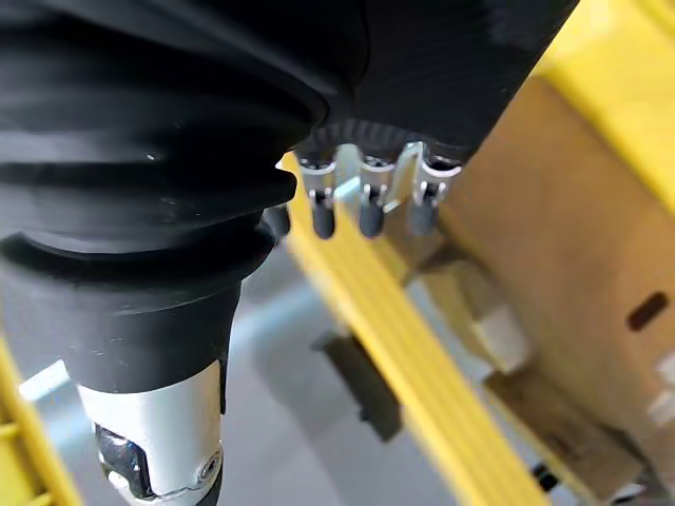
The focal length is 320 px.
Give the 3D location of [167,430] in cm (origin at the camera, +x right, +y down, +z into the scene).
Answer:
(-4.5, 4.6, 9.1)

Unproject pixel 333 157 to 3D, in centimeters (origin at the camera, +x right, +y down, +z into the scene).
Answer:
(0.3, -4.8, 14.1)

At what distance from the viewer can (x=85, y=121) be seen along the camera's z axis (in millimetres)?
43

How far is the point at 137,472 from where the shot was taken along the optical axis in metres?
0.105

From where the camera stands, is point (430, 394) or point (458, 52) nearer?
point (458, 52)

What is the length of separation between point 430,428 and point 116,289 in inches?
13.48

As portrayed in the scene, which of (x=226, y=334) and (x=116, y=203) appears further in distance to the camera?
(x=226, y=334)

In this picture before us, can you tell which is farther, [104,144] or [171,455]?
[171,455]

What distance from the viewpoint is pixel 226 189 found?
0.189ft

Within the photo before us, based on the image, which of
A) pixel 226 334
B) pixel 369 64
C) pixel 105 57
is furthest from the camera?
pixel 226 334

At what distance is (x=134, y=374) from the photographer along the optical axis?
0.078 m

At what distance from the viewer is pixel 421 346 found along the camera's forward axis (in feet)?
1.164

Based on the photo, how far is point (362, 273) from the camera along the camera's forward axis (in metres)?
0.360

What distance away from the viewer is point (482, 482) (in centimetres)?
32.3

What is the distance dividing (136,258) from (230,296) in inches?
1.02

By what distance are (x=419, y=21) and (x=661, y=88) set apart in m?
0.540

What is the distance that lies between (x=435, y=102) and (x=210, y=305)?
0.076 m

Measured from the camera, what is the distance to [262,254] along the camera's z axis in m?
0.078

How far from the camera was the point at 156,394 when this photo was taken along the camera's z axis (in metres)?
0.084

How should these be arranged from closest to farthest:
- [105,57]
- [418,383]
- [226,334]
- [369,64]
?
[105,57], [369,64], [226,334], [418,383]

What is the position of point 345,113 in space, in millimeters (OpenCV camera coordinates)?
(4, -33, 69)

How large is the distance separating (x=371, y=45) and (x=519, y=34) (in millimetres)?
32

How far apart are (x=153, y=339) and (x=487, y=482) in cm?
38.1
